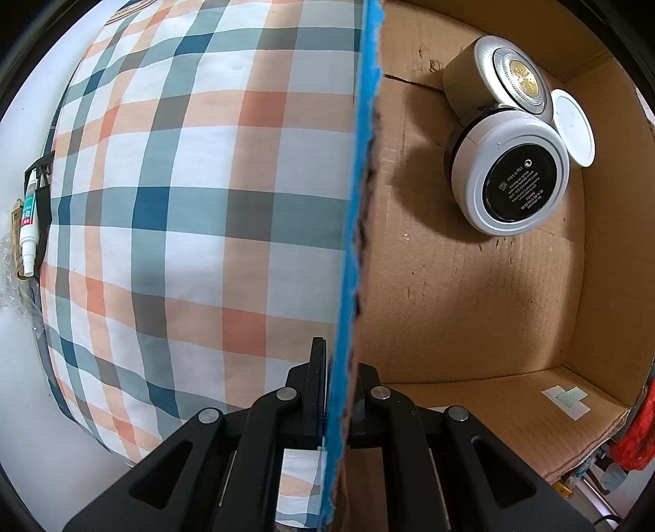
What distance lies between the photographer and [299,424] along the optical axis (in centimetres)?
6.4

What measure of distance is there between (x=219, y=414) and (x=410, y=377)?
138 millimetres

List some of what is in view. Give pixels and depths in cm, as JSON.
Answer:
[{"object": "box", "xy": [471, 287], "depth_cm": 15.1}]

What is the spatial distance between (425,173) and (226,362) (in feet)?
0.595

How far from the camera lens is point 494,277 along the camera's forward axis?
151 mm

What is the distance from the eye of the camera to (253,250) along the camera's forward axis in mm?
145

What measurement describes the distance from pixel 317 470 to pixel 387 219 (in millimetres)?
200

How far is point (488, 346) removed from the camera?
0.521 ft

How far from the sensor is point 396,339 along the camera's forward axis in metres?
0.156

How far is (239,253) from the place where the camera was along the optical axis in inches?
5.72

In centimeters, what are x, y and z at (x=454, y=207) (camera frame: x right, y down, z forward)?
(8.0, -4.4, 14.4)

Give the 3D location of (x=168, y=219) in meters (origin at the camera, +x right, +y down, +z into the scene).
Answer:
(-0.109, -0.038, 0.140)

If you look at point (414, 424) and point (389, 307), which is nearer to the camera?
point (414, 424)

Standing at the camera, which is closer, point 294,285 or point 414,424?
point 414,424

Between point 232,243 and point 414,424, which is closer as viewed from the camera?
point 414,424

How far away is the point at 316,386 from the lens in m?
0.079

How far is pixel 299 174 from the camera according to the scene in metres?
0.140

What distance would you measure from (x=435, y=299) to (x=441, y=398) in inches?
2.69
